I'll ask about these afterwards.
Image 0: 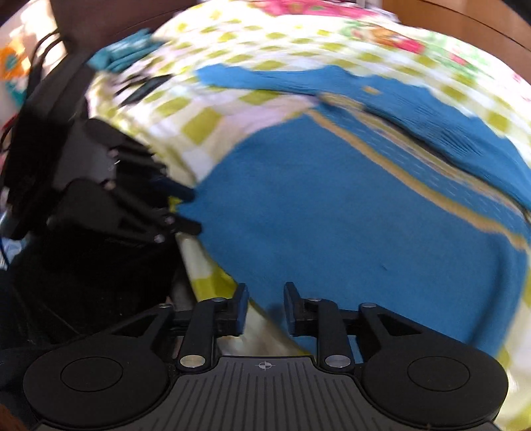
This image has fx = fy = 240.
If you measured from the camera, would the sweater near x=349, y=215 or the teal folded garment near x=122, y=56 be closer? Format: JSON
{"estimate": "sweater"}
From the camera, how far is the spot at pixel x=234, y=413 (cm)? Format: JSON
{"estimate_cm": 3.8}
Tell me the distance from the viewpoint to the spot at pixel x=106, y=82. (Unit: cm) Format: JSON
{"estimate_cm": 54.6}
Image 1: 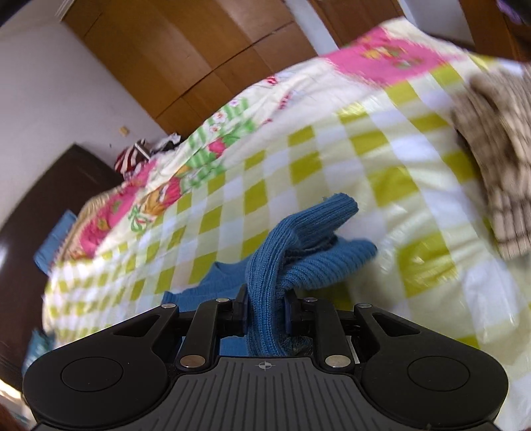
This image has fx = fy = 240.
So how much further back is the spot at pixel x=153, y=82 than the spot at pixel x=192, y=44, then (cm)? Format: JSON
{"estimate_cm": 26.5}
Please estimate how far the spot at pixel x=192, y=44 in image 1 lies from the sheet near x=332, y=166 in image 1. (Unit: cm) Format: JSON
{"estimate_cm": 213.9}
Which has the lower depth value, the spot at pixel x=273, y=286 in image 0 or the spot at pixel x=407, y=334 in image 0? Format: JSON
{"estimate": "spot at pixel x=407, y=334 in image 0"}
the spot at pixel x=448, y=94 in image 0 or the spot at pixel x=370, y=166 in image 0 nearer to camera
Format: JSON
{"estimate": "spot at pixel x=370, y=166 in image 0"}
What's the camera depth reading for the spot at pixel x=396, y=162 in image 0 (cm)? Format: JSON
{"estimate_cm": 25.6}
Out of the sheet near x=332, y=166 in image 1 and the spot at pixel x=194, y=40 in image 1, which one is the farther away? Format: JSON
{"estimate": "spot at pixel x=194, y=40 in image 1"}
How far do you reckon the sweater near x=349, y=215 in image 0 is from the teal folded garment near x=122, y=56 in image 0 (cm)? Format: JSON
{"estimate_cm": 94.3}
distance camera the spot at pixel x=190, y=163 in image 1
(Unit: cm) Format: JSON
{"estimate_cm": 82.3}
